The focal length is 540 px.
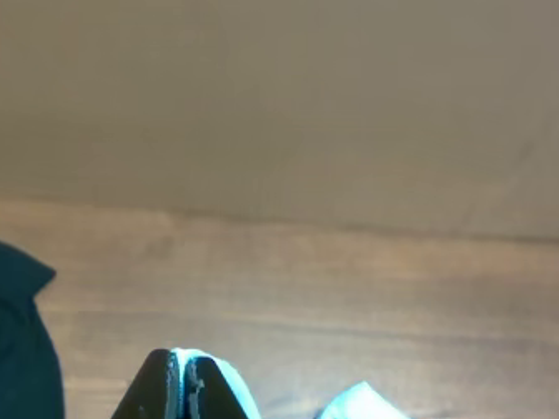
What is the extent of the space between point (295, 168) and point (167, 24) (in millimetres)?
264

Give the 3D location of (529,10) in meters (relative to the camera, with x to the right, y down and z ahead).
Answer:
(0.218, -0.177, 0.512)

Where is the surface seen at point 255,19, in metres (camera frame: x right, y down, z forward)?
(-0.023, -0.177, 0.499)

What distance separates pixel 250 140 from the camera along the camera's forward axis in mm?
645

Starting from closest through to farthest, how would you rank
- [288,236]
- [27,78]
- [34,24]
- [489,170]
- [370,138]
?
[34,24] → [27,78] → [370,138] → [489,170] → [288,236]

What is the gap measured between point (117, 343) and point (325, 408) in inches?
9.88

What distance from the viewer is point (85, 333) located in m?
0.632

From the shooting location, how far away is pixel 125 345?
63.3 cm

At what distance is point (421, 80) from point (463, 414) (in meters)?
0.379

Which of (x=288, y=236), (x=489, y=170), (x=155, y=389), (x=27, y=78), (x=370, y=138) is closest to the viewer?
(x=155, y=389)

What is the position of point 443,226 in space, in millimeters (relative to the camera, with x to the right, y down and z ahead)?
(226, 24, 815)

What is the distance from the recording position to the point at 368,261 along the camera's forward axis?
776 mm

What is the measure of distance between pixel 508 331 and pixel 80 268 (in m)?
0.553

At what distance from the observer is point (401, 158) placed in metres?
0.681

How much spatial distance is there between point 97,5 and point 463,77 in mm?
368

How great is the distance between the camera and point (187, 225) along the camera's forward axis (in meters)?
0.760

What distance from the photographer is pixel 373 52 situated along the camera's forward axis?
0.541m

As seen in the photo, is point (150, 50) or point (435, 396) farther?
point (435, 396)

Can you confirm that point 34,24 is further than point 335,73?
No

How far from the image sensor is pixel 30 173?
68.8cm

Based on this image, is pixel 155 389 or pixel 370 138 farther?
pixel 370 138

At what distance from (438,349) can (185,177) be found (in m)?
0.380

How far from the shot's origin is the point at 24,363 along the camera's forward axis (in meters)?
0.583
